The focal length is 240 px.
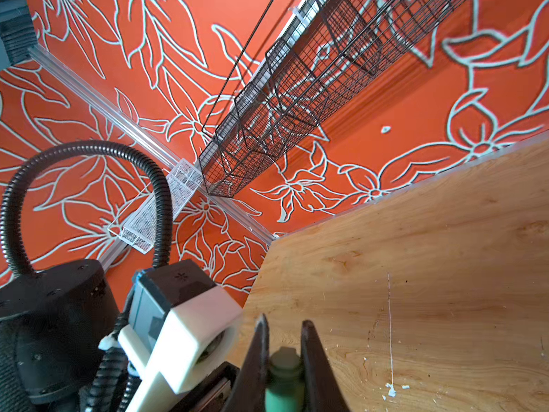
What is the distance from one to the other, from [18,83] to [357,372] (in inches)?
42.93

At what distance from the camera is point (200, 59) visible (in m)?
0.535

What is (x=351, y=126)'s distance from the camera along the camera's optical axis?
0.507m

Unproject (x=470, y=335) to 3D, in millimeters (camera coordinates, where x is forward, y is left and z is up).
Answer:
(283, -243, -149)

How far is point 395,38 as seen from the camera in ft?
1.086

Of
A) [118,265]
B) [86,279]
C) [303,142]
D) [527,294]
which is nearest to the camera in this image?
[86,279]

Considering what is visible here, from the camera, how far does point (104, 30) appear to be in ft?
1.937

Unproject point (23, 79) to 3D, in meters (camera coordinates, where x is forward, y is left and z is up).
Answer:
(0.710, 0.730, 0.346)

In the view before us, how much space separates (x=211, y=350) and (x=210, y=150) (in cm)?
66.0

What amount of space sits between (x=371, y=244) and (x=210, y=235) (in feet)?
1.913

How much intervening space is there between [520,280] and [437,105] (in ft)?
0.946

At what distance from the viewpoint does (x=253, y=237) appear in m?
0.976

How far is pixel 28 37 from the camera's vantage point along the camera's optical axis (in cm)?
71.1

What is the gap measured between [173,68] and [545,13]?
67.8 cm

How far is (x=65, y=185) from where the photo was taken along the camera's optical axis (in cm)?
69.3

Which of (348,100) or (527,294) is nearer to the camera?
(527,294)

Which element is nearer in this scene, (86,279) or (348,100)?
(86,279)

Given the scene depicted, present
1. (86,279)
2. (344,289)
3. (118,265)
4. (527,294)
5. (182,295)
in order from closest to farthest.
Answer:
(182,295) < (86,279) < (527,294) < (344,289) < (118,265)

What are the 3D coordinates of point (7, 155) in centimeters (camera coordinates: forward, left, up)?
(64.5, 69.7, 12.4)

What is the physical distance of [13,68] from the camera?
70.3cm

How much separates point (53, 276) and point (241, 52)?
47.0 cm

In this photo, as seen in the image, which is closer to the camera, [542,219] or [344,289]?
[542,219]

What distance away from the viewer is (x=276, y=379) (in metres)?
0.074
